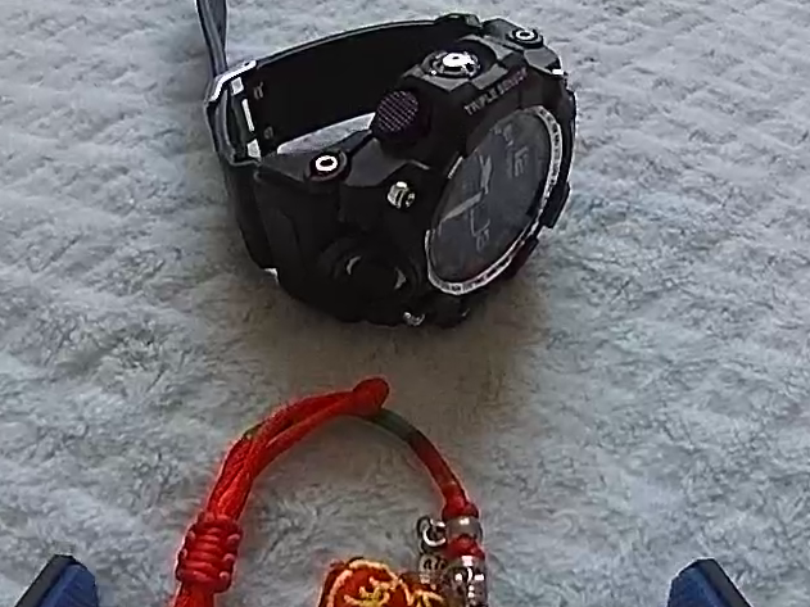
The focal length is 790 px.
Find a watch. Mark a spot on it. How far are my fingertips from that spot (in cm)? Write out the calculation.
Where the fingertips would meet: pixel (384, 558), depth ≈ 13.1 cm
Watch: pixel (424, 176), depth ≈ 12.2 cm
Ahead = object depth - fingertip depth = 12.2 - 13.1 = -0.9 cm
Right of the fingertips ≈ 0.6 cm
Down from the fingertips ≈ -6.3 cm
Distance = √(ahead² + right² + down²) = √((-0.9)² + 0.6² + (-6.3)²) = 6.4 cm
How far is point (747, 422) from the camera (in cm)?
13.7
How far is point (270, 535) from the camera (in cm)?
12.1
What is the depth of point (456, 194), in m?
0.128
